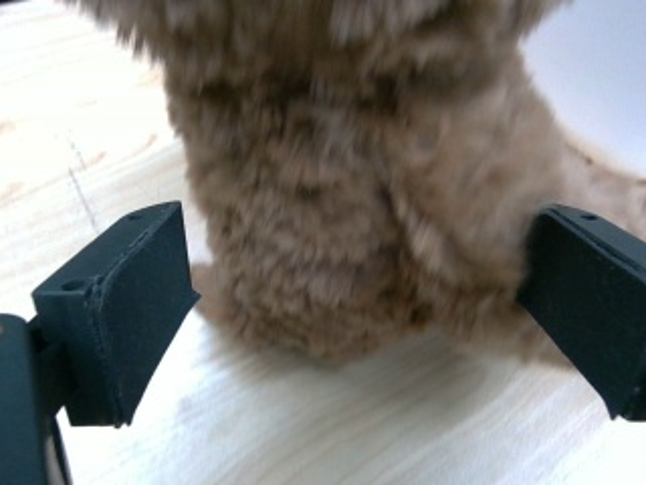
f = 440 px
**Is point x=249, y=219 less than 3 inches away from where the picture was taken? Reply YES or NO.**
NO.

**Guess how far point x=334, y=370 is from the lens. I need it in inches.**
7.6 inches.

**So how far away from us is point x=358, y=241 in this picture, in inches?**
4.5 inches.

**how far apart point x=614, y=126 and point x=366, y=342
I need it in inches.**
8.9 inches.

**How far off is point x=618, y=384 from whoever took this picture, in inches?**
2.8 inches.

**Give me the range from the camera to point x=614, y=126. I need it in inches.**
10.6 inches.

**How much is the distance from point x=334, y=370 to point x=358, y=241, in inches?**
3.8 inches.

